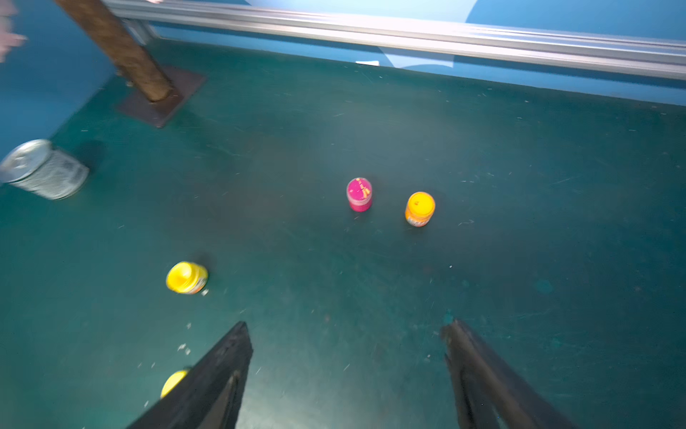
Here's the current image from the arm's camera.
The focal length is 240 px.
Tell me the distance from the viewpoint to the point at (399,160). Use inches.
Depth: 15.2in.
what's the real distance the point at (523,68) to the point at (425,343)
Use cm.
Straight line: 44.2cm.
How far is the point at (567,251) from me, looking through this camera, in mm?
Roughly 301mm.
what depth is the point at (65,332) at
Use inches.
That's 12.6in.
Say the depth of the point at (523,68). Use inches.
16.1in or so.
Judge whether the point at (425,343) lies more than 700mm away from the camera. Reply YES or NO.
NO
